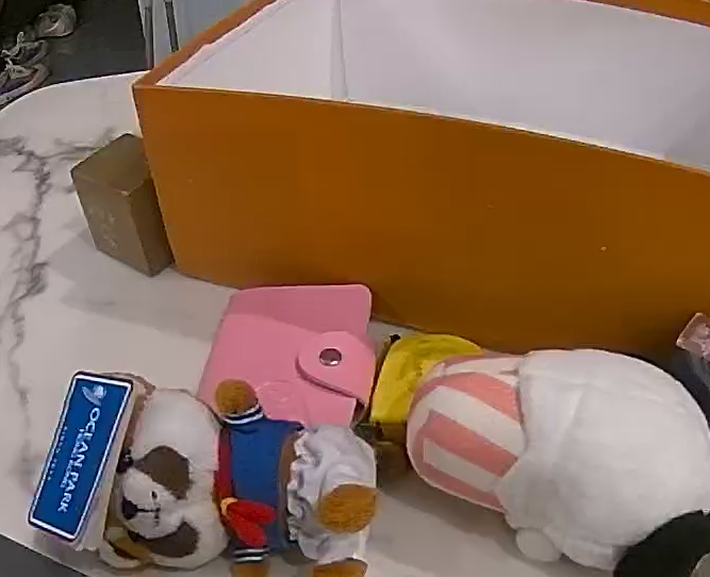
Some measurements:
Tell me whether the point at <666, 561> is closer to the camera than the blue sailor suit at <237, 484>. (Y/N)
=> Y
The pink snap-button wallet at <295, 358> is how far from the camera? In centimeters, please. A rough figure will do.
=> Roughly 35 centimeters.
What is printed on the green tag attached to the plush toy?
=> The tag is blue, and it says Ocean Park.
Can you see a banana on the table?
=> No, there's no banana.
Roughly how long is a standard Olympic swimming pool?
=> 50 metres.
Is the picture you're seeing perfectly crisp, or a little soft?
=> A little soft and grainy.
